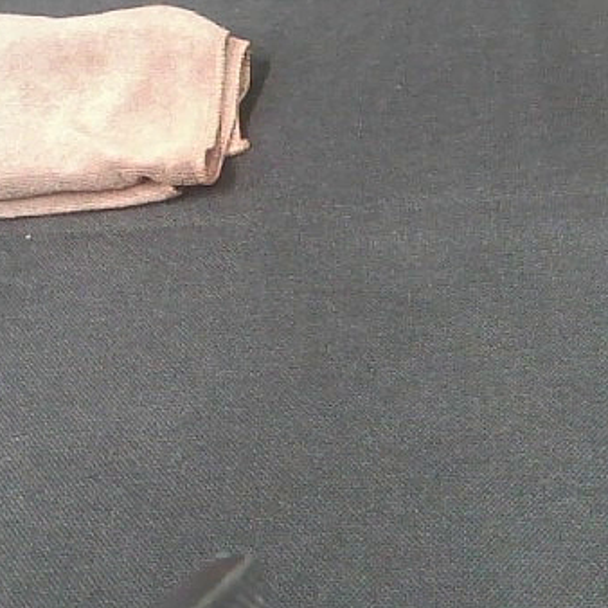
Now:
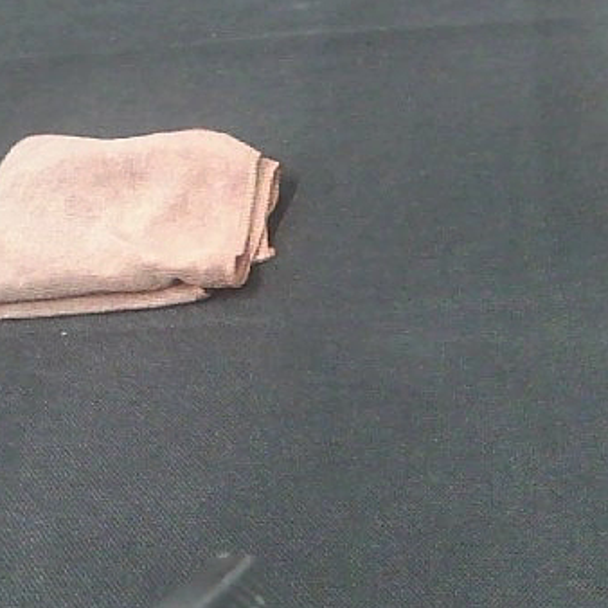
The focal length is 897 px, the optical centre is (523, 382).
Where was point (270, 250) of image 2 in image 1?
[243, 142]
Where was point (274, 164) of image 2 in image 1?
[243, 44]
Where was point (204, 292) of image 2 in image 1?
[174, 190]
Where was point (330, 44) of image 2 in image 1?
out of view
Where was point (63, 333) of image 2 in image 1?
[28, 236]
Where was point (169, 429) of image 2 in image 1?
[145, 339]
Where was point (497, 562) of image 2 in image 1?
[492, 479]
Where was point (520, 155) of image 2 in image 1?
[513, 30]
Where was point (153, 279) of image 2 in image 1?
[118, 177]
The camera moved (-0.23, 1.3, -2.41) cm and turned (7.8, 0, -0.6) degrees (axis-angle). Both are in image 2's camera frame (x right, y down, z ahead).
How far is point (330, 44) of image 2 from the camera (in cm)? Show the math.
In image 1: out of view, so can't triangulate
Depth by eye: about 66.4 cm
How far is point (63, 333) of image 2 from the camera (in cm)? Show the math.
In image 1: (28, 236)
Lens distortion: too large to triangulate
Depth by eye: about 49.5 cm
